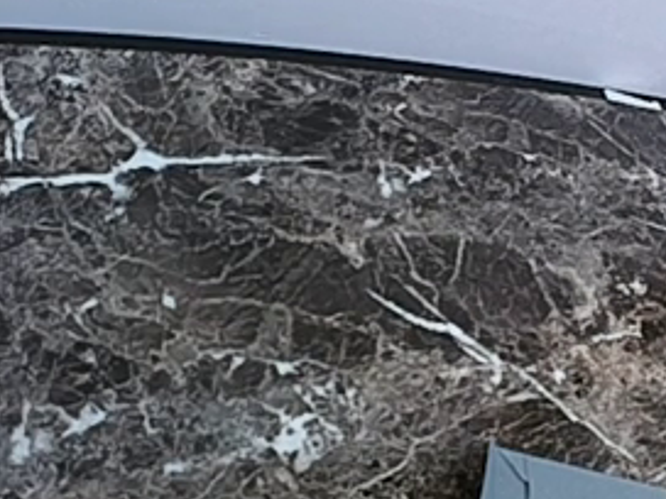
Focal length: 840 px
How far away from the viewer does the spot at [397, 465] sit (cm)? 37.0
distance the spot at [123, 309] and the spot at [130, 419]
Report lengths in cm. 5.4
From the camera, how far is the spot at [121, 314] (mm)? 364
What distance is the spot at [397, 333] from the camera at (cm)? 41.5
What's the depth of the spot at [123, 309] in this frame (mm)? 365
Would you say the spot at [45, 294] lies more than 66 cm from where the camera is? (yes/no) No.
